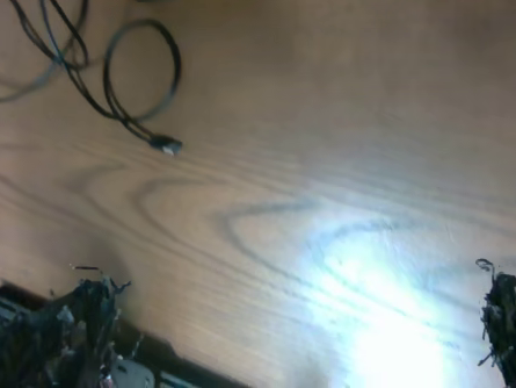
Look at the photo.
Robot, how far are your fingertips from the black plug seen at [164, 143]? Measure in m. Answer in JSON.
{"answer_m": 0.328}
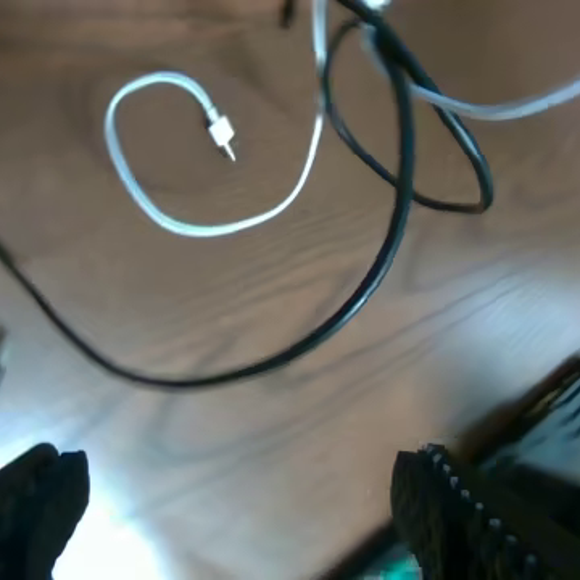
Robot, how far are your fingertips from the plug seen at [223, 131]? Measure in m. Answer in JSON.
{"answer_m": 0.273}
